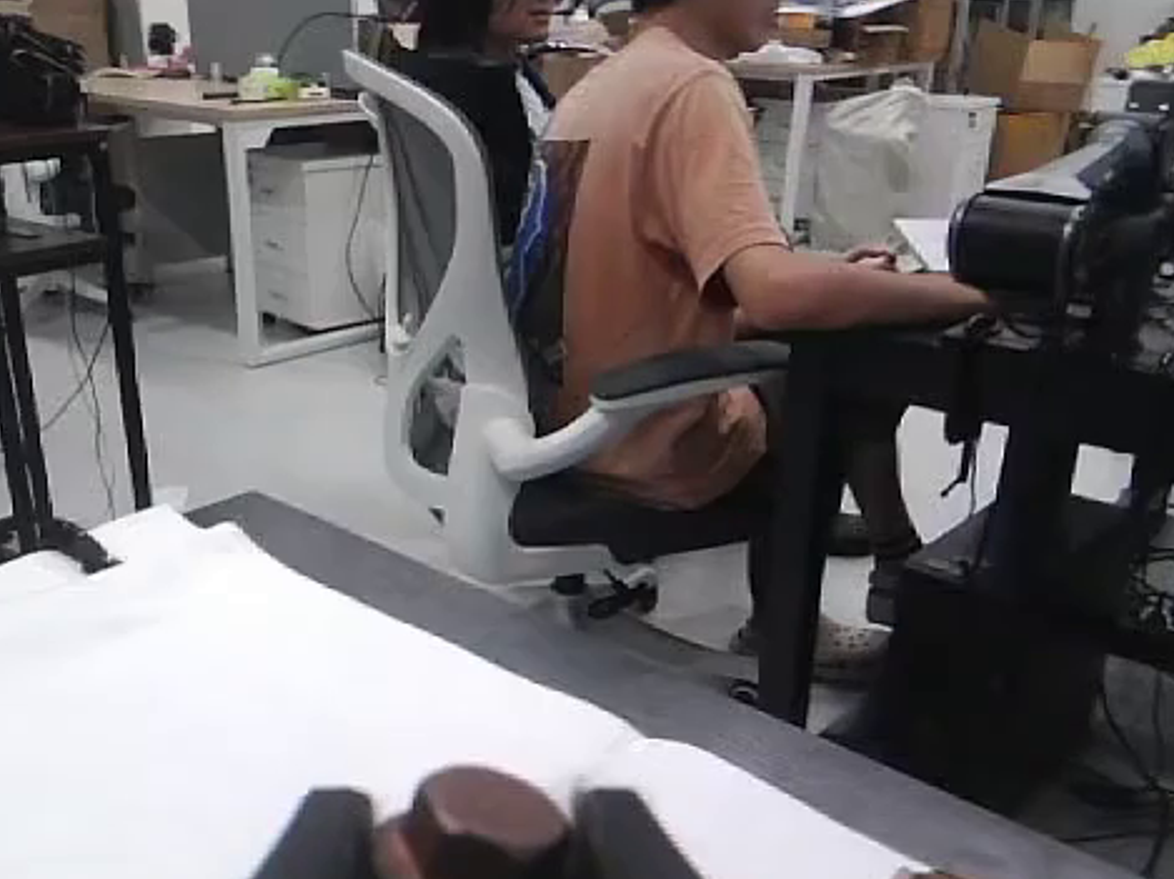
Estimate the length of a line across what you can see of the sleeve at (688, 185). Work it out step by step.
True size ≈ 13.5 cm
Edges: (648, 198), (758, 165)
Size in the image = √((758 − 648)² + (198 − 165)²) = 115 px
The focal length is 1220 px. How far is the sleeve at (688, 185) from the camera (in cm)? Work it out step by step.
Distance from the camera = focal length × true size / size in the image = 1220 × 13.5 / 115 = 143.2 cm
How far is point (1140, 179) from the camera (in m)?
1.075
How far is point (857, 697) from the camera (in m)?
1.920
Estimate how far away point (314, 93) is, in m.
3.816
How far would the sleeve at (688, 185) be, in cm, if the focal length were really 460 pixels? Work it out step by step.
Distance from the camera = focal length × true size / size in the image = 460 × 13.5 / 115 = 54.0 cm
